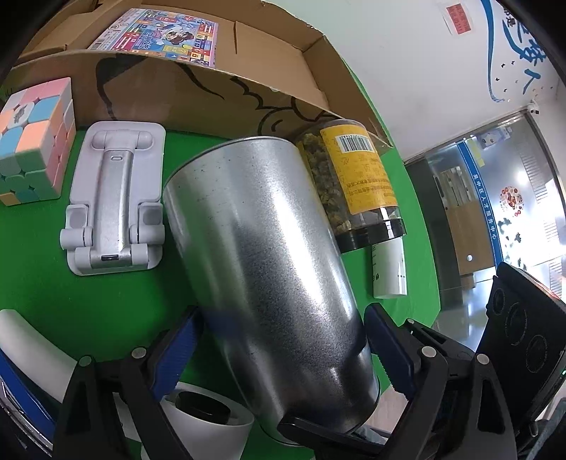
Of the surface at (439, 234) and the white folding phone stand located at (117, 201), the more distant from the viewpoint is the surface at (439, 234).
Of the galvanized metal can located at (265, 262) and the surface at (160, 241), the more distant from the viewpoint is the surface at (160, 241).
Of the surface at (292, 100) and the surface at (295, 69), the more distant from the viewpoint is the surface at (295, 69).
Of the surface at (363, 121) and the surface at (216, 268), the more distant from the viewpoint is the surface at (363, 121).
